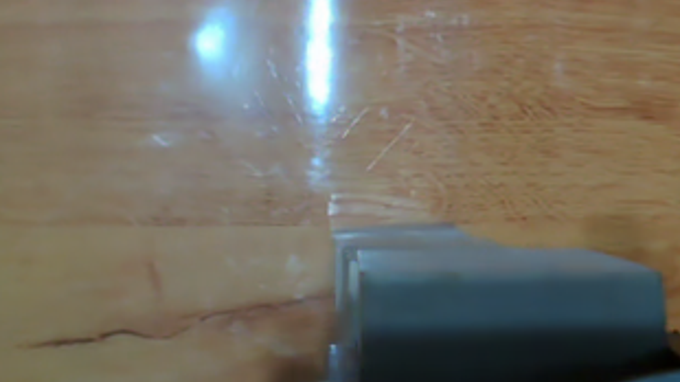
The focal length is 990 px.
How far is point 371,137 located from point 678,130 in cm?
15.5

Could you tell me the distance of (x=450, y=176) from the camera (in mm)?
501

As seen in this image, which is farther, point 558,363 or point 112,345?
point 112,345

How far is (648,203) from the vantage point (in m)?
0.503

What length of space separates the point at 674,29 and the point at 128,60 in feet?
0.909

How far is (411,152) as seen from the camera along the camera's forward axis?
50.0cm

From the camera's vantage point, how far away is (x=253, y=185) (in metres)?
0.499

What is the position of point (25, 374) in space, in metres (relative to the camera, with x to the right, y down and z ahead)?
(-0.156, 0.091, 0.500)

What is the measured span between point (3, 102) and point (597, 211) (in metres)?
0.304

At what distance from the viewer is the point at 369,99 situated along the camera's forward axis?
19.65 inches

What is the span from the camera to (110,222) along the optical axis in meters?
0.498

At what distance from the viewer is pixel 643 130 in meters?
0.502

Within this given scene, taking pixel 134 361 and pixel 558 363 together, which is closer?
pixel 558 363

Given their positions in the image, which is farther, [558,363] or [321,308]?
[321,308]

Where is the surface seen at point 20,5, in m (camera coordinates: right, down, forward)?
(-0.161, -0.093, 0.495)

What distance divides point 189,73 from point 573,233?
8.26 inches

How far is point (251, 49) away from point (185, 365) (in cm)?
16.2

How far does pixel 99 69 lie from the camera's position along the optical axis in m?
0.496

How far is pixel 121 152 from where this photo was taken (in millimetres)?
498

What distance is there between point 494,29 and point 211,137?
0.153 m

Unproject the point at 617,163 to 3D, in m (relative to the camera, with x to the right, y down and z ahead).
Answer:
(0.140, -0.014, 0.503)
